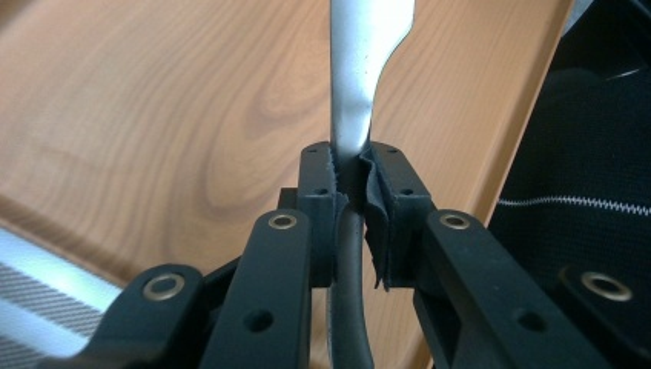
The estimated depth of the tray at (155, 116) from the camera is 16 cm.
Straight-line distance, pixel (234, 328) to the knife at (369, 69): 7 cm.
The photo places the knife at (369, 69) at a depth of 9 cm.
The range offset of pixel (415, 282) beyond pixel (292, 263) is 2 cm.
